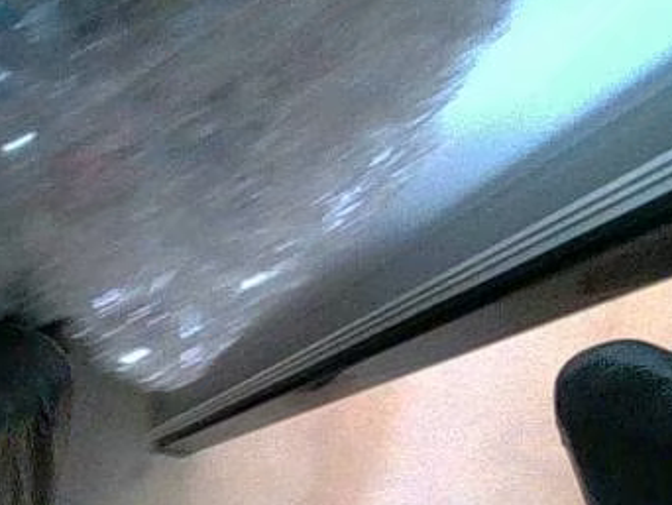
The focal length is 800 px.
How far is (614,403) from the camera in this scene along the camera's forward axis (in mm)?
94

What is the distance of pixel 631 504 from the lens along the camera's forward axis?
0.087m

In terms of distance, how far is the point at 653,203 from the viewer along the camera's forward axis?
0.211 meters

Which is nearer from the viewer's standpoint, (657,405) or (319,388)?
(657,405)

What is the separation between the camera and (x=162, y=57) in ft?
0.291

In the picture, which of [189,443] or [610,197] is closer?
[610,197]

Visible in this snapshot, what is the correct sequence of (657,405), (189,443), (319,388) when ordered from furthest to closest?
(189,443) > (319,388) > (657,405)

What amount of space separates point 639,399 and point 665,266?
0.149m

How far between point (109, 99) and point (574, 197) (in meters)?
0.167

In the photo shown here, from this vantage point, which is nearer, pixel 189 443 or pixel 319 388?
pixel 319 388

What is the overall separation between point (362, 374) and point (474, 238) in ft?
0.393

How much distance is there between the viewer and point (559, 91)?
22.0 centimetres

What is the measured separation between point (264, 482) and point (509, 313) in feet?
1.639

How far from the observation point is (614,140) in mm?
217

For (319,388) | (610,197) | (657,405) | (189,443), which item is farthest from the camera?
(189,443)

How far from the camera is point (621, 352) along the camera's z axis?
102 millimetres

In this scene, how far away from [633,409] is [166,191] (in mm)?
62

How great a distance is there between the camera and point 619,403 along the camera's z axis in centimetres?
9.3

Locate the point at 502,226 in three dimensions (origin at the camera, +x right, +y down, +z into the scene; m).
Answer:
(0.050, -0.007, 0.253)

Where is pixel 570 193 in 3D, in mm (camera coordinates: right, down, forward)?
(64, -16, 231)

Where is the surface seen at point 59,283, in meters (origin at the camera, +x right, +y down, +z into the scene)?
(-0.035, 0.004, 0.100)

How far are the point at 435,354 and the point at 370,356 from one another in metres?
0.031

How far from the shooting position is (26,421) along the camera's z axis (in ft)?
0.253
